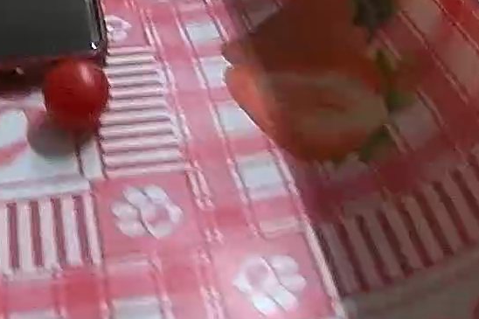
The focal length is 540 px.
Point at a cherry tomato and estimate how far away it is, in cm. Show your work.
Pixel: (75, 86)
Opposite edges: (76, 59), (76, 134)
Size in the image = 134 - 59 = 75 px
Actual size ~ 2.3 cm
Distance = focal length * actual size / size in the image = 540 * 2.3 / 75 = 16.6 cm
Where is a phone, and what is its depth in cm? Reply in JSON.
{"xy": [12, 4], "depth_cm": 19.4}
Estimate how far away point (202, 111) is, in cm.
18.0
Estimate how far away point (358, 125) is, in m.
0.165
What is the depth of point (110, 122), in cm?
17.4
